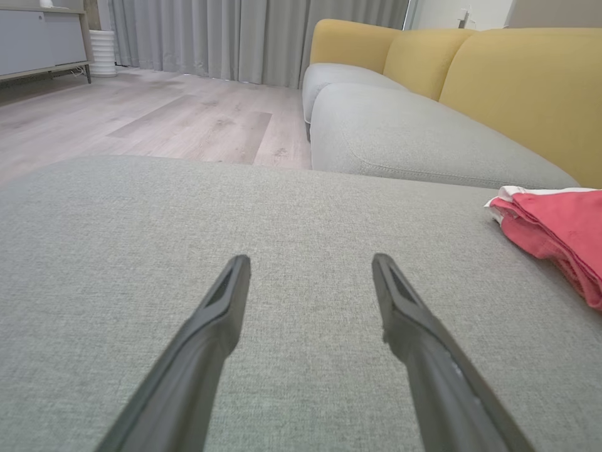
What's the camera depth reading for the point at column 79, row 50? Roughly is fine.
2.3 metres
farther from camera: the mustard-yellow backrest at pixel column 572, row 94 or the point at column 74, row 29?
the point at column 74, row 29
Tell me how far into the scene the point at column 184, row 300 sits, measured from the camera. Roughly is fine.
0.2 metres
